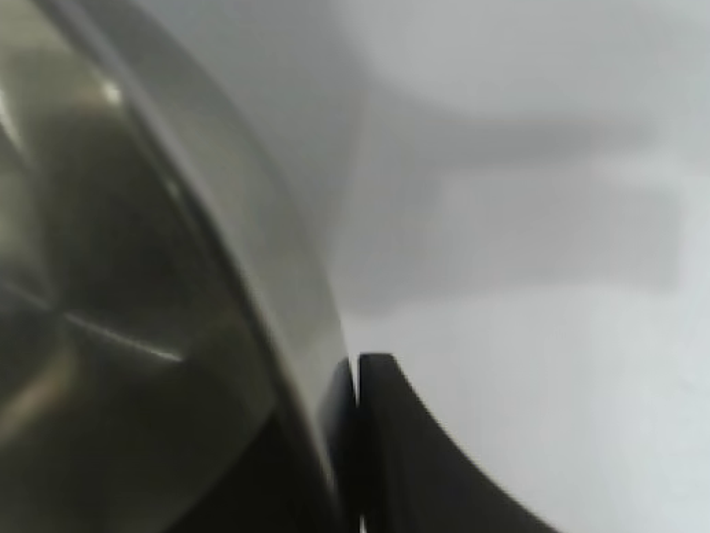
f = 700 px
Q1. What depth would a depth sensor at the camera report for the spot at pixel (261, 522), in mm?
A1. 73 millimeters

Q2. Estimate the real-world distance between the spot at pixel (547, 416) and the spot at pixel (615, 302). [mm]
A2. 30 millimeters

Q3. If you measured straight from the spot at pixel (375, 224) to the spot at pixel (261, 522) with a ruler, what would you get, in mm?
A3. 96 millimeters

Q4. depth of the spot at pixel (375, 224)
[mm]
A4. 161 millimeters

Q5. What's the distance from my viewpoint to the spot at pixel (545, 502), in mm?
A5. 163 millimeters

